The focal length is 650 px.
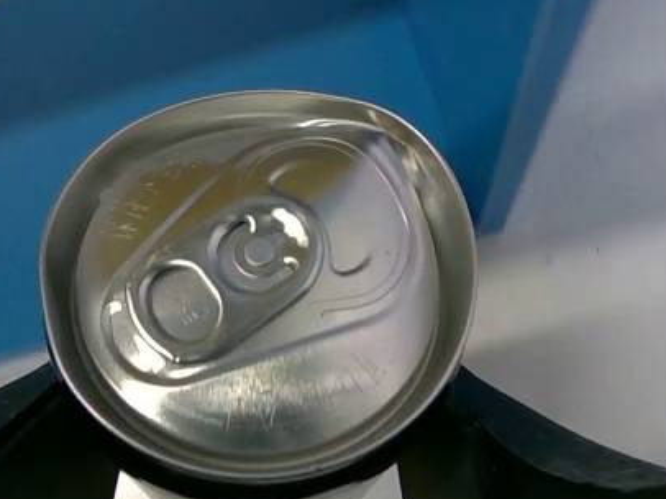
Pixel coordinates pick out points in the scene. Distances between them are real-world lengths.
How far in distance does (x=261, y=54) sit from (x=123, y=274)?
0.801 ft

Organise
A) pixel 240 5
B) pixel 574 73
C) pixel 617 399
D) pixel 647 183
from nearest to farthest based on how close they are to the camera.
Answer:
pixel 617 399 → pixel 647 183 → pixel 574 73 → pixel 240 5

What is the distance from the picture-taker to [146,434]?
0.264 feet

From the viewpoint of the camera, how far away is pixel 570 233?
27.6cm

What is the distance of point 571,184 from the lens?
0.929ft

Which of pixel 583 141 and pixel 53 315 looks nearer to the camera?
pixel 53 315

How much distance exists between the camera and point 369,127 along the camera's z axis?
0.10 m

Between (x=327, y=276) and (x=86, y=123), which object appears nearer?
(x=327, y=276)

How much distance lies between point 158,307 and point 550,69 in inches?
5.20

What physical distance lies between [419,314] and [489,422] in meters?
0.02

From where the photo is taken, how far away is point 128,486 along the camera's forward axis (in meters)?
0.26

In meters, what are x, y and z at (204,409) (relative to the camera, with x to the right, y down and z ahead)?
(-0.017, 0.021, 0.081)

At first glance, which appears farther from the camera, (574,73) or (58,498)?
(574,73)

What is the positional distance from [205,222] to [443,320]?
0.04 metres

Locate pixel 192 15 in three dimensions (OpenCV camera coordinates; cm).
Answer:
(-7.1, -11.9, 32.3)

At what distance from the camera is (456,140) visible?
261 mm

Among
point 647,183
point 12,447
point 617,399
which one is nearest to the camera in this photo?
point 12,447

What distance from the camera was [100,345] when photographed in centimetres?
8.4

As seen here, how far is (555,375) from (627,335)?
32 millimetres

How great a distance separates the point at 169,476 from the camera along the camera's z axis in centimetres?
8.1

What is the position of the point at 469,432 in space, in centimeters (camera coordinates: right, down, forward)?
(1.8, 2.4, 8.5)

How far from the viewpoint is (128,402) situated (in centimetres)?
8.2
